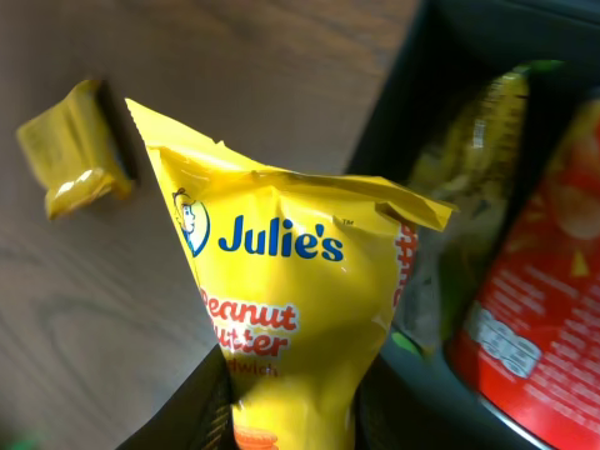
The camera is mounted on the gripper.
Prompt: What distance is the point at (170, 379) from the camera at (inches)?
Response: 9.8 inches

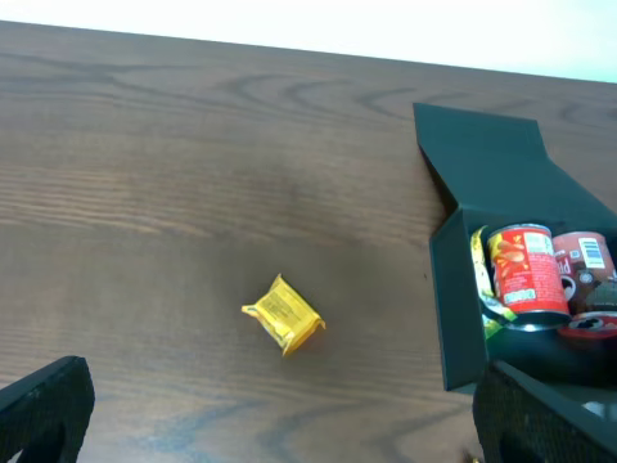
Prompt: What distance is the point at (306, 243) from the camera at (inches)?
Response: 19.9 inches

